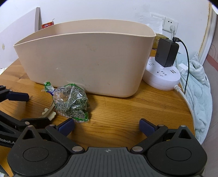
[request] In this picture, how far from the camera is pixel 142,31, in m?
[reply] Approximately 0.218 m
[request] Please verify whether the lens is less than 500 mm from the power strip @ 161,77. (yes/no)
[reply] Yes
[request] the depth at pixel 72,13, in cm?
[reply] Approximately 47.6 cm
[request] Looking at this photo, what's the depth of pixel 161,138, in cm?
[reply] Approximately 7.3 cm
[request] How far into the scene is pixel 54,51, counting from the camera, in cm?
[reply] Approximately 12.0 cm
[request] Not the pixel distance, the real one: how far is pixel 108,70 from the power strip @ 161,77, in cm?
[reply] Approximately 13.0 cm
